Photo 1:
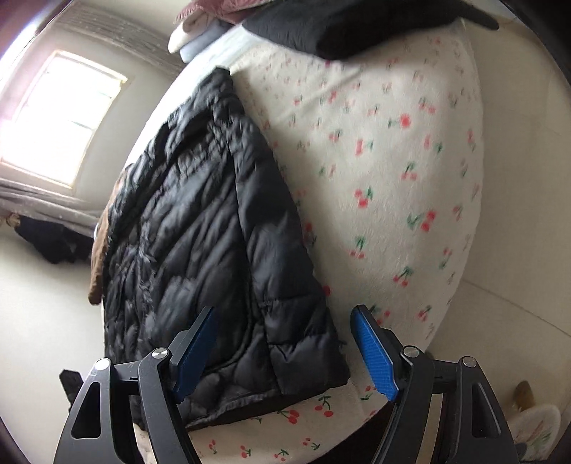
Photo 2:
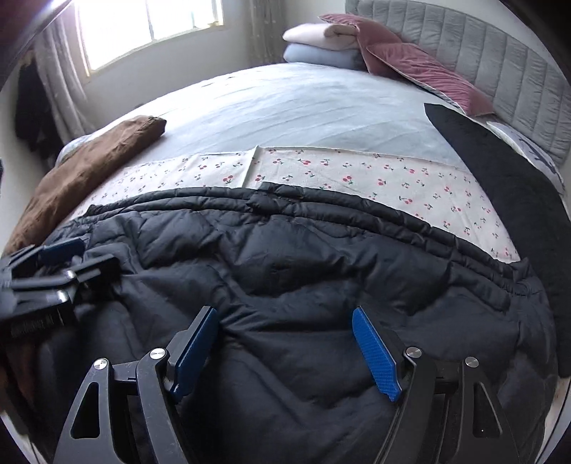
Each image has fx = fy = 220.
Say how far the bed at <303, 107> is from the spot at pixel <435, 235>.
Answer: approx. 17 in
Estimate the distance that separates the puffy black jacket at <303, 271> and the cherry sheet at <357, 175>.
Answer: approx. 7 in
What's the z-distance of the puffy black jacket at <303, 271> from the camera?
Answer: approx. 6 in
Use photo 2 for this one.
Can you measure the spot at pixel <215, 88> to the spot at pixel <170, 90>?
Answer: approx. 56 in
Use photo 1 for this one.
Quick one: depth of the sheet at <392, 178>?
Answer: approx. 5 in
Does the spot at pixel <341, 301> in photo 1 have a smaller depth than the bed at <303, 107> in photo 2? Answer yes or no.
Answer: yes
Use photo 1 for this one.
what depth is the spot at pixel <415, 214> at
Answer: approx. 4 in
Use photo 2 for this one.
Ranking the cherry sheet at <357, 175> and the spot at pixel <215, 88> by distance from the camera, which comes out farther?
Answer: the spot at pixel <215, 88>
